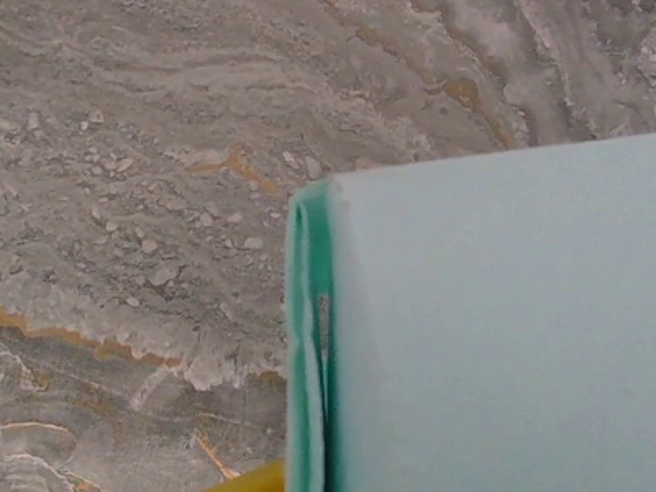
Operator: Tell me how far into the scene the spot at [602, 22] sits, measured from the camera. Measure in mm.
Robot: Around 182 millimeters
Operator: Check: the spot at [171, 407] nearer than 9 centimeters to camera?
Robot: No
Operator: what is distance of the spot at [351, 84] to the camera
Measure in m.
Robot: Around 0.164 meters
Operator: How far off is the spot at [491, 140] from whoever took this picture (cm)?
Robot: Around 17.3 centimeters
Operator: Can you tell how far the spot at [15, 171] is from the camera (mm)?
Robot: Around 145 millimeters
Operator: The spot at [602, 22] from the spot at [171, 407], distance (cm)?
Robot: Around 15.6 centimeters
